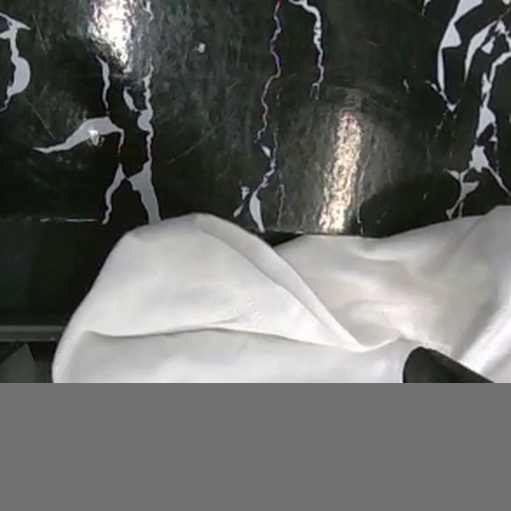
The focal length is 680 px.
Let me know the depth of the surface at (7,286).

19 cm

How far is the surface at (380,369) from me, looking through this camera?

24 cm

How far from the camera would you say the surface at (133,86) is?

19 cm

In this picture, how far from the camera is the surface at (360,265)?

23 cm

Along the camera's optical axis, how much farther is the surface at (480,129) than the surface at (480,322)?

3 cm

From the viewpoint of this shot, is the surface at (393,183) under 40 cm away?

yes

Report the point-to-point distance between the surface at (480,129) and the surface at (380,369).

9 cm

